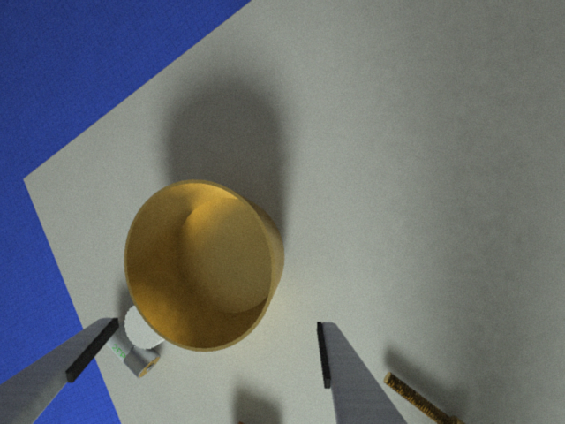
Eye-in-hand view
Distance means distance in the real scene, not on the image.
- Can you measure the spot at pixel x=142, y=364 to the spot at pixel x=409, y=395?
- approximately 230 mm
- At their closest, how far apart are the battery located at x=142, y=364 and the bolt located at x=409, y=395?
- approximately 205 mm
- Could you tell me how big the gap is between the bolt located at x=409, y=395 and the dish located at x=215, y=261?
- approximately 106 mm
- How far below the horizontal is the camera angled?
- approximately 73 degrees
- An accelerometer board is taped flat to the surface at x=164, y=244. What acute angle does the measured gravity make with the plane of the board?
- approximately 11 degrees
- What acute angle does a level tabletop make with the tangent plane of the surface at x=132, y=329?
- approximately 0 degrees
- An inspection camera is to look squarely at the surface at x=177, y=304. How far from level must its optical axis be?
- approximately 11 degrees
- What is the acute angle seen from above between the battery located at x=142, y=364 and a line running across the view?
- approximately 37 degrees
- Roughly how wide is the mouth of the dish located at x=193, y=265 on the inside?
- approximately 123 mm
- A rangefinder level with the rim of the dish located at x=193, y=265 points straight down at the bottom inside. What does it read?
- approximately 52 mm
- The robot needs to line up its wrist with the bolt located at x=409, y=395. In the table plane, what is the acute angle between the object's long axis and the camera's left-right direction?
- approximately 33 degrees
